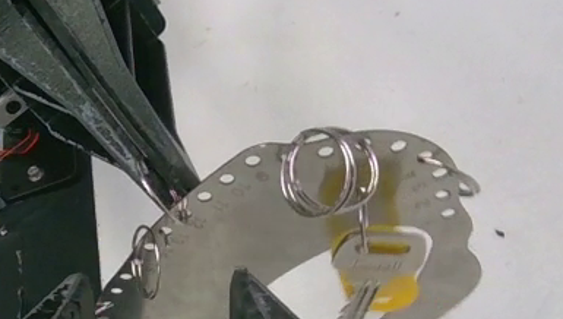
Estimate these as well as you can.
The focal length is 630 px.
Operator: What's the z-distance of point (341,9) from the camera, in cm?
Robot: 56.2 centimeters
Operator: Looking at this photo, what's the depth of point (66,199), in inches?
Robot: 18.8 inches
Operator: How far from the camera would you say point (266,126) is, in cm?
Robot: 48.8 centimeters
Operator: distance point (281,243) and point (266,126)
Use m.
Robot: 0.311 meters
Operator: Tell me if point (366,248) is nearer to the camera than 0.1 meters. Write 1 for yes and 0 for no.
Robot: 0
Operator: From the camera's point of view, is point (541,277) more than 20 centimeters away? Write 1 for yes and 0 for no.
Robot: 1
